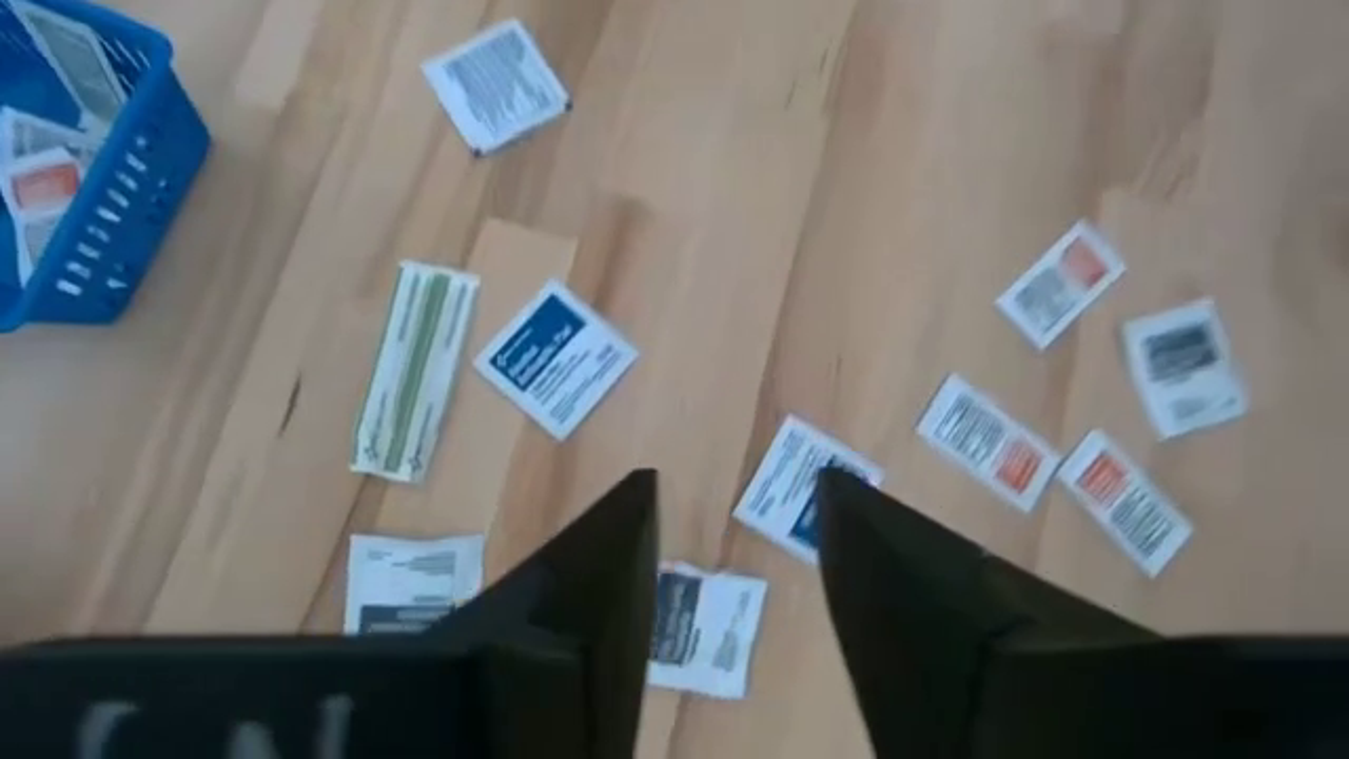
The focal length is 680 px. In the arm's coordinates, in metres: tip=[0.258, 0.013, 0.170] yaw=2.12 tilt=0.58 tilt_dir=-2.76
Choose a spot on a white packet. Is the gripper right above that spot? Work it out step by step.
White packet: pixel (709, 604)
Spot straight below the gripper: (661, 528)
Error right in the image: about 0.020 m
Error up in the image: about -0.030 m
Image right, in the arm's axes = (cos(yaw), sin(yaw)) = (cos(2.12), sin(2.12)) = (-0.522, 0.853)
Image up, in the arm's axes = (-sin(yaw), cos(yaw)) = (-0.853, -0.522)
Move = error right * image right + error up * image up = 0.020 * (-0.522, 0.853) + (-0.030) * (-0.853, -0.522) = (0.015, 0.033) m
New position = tip + move = (0.258, 0.013) + (0.015, 0.033) = (0.273, 0.046) m
Distance to move = sqrt(0.015^2 + 0.033^2) = 0.036 m
Lined up (within 0.02 m)? 0.036 >= 0.02, so no
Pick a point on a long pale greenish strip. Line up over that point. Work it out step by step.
Long pale greenish strip: pixel (433, 308)
Spot straight below the gripper: (661, 528)
Error right in the image: about -0.096 m
Error up in the image: about 0.089 m
Image right, in the arm's axes = (cos(yaw), sin(yaw)) = (cos(2.12), sin(2.12)) = (-0.522, 0.853)
Image up, in the arm's axes = (-sin(yaw), cos(yaw)) = (-0.853, -0.522)
Move = error right * image right + error up * image up = -0.096 * (-0.522, 0.853) + 0.089 * (-0.853, -0.522) = (-0.026, -0.128) m
New position = tip + move = (0.258, 0.013) + (-0.026, -0.128) = (0.232, -0.115) m
Distance to move = sqrt((-0.026)^2 + (-0.128)^2) = 0.131 m
Lined up before moving (within 0.02 m)? 0.131 >= 0.02, so no
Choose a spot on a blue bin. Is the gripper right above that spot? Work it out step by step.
Blue bin: pixel (95, 262)
Spot straight below the gripper: (661, 528)
Error right in the image: about -0.204 m
Error up in the image: about 0.091 m
Image right, in the arm's axes = (cos(yaw), sin(yaw)) = (cos(2.12), sin(2.12)) = (-0.522, 0.853)
Image up, in the arm's axes = (-sin(yaw), cos(yaw)) = (-0.853, -0.522)
Move = error right * image right + error up * image up = -0.204 * (-0.522, 0.853) + 0.091 * (-0.853, -0.522) = (0.029, -0.222) m
New position = tip + move = (0.258, 0.013) + (0.029, -0.222) = (0.287, -0.209) m
Distance to move = sqrt(0.029^2 + (-0.222)^2) = 0.224 m
Lined up (within 0.02 m)? 0.224 >= 0.02, so no
